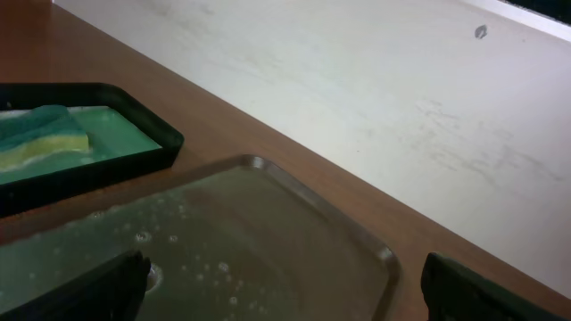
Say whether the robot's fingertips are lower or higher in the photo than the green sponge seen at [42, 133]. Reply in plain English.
In the photo, the robot's fingertips appear lower than the green sponge seen at [42, 133].
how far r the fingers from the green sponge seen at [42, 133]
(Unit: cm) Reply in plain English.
The Euclidean distance from the gripper fingertips to the green sponge seen at [42, 133] is 36.4 cm.
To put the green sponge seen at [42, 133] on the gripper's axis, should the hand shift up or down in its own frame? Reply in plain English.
For pointing at the green sponge seen at [42, 133], the required vertical shift in the gripper's own frame is down.
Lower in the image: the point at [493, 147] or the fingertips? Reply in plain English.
In the image, the fingertips appear lower than the point at [493, 147].
